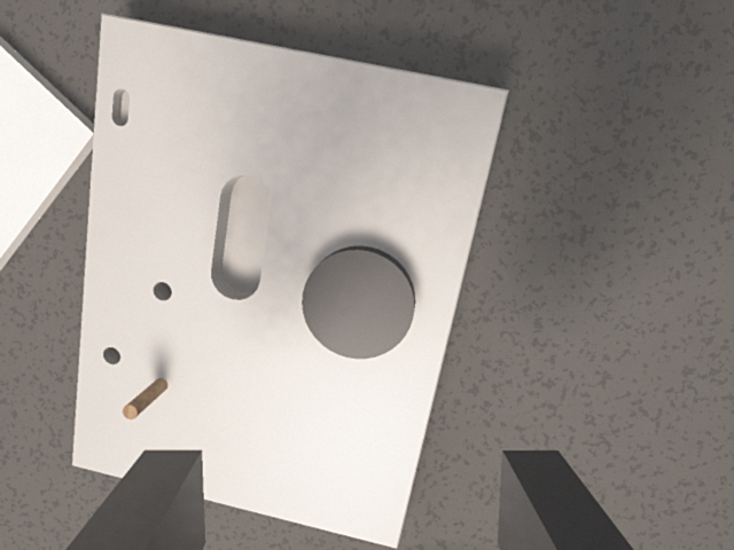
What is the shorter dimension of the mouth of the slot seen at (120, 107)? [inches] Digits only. 0.2
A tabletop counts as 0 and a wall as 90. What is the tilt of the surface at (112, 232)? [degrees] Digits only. 0
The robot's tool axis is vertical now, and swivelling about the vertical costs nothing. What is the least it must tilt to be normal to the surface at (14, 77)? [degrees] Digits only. 0
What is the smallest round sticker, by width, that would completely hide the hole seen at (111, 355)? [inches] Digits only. 0.2
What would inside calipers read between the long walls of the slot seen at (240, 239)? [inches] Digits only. 0.6
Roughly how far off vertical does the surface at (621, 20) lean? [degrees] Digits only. 90
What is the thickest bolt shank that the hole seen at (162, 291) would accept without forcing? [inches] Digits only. 0.2
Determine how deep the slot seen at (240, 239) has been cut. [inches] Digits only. 0.4
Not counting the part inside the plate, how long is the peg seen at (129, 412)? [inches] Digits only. 0.7
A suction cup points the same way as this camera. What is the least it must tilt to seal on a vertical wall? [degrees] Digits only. 75
